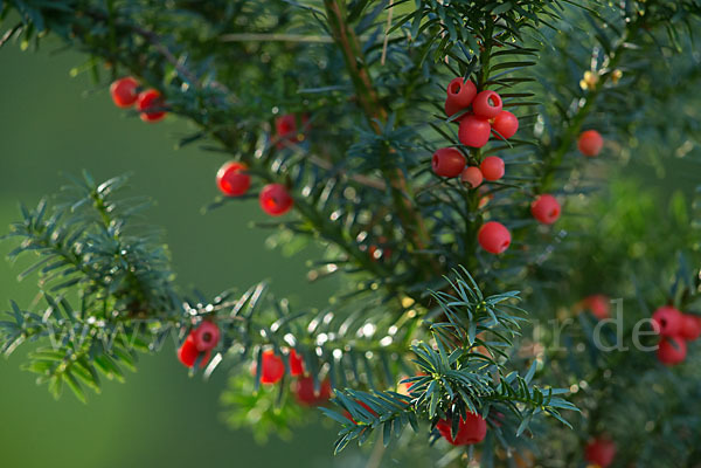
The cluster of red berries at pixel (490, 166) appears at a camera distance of 29.6 centimeters.
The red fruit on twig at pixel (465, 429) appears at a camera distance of 29.3 centimeters.
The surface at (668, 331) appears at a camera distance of 35.4 centimeters.
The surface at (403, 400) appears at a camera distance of 28.7 centimeters.
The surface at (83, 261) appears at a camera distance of 31.4 centimeters.
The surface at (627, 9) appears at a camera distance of 33.4 centimeters.
